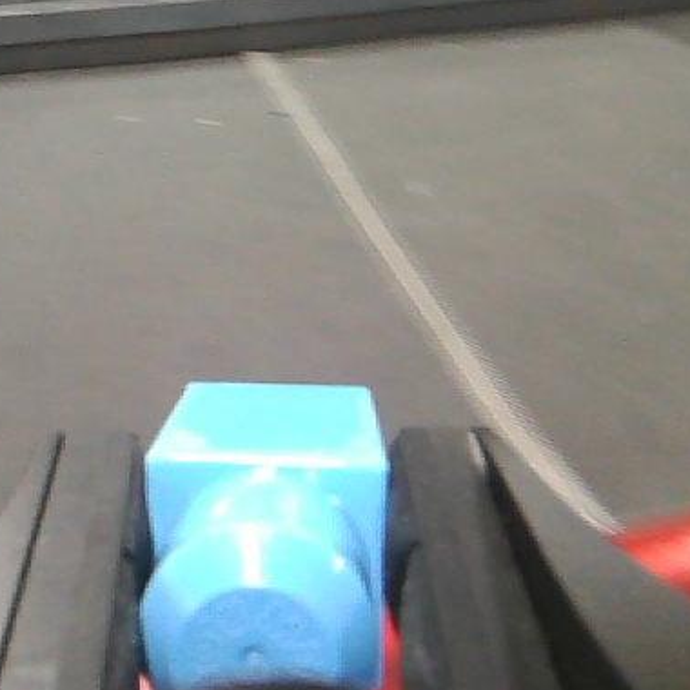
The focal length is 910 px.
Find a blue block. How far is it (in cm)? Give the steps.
Location: (266, 473)
Endpoints: (153, 535), (382, 542)
Size in the image = sqrt((382 - 153)**2 + (542 - 535)**2) = 229 px
True size ~ 2.6 cm
Depth = focal length * true size / size in the image = 910 * 2.6 / 229 = 10.3 cm
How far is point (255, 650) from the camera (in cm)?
9.1
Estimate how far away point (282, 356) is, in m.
0.680
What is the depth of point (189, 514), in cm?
10.1
